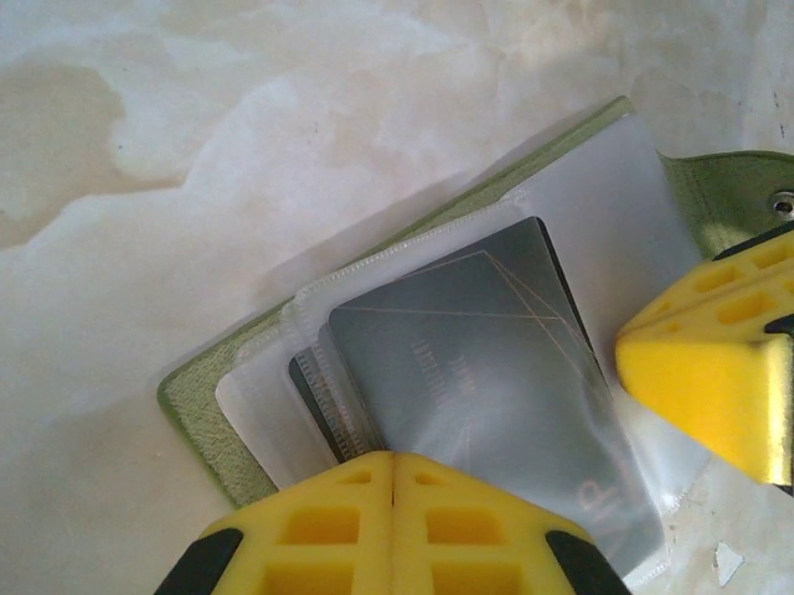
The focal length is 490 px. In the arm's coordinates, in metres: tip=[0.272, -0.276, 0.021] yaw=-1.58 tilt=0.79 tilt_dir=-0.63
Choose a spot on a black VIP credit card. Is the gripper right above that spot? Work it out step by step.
Black VIP credit card: at (473, 371)
Going straight down, the gripper lands at: (371, 472)
Error right in the image ≈ 0.018 m
Error up in the image ≈ 0.021 m
Image right, in the arm's axes = (cos(yaw), sin(yaw)) = (cos(-1.58), sin(-1.58)) = (-0.009, -1.000)
Image up, in the arm's axes = (-sin(yaw), cos(yaw)) = (1.000, -0.009)
Move = error right * image right + error up * image up = 0.018 * (-0.009, -1.000) + 0.021 * (1.000, -0.009) = (0.021, -0.018) m
Goal = tip + move = (0.272, -0.276) + (0.021, -0.018) = (0.293, -0.294) m
Distance to move = sqrt(0.021^2 + (-0.018)^2) = 0.028 m
Lined up (within 0.02 m)? 0.028 >= 0.02, so no
